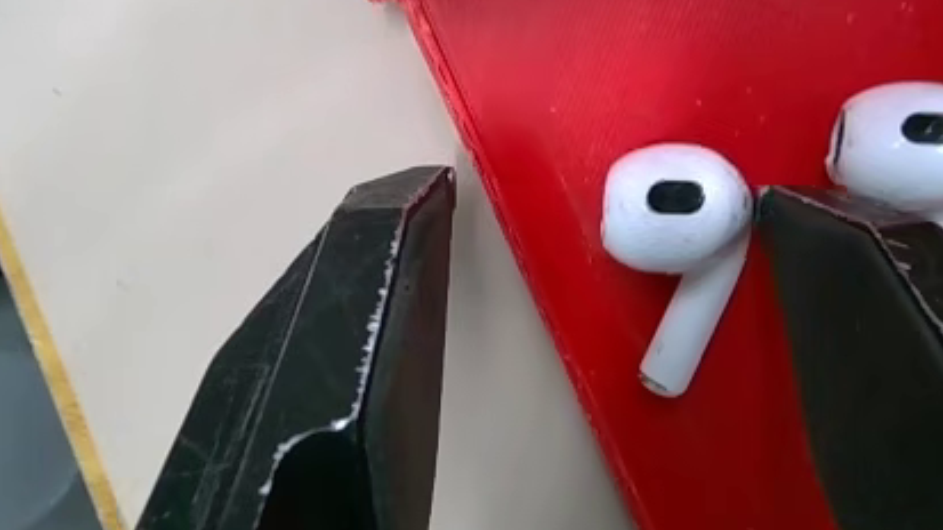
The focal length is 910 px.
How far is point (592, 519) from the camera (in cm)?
11.3
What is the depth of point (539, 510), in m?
0.114
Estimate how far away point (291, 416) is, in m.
0.061
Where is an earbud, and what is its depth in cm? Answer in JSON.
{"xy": [679, 204], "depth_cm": 10.0}
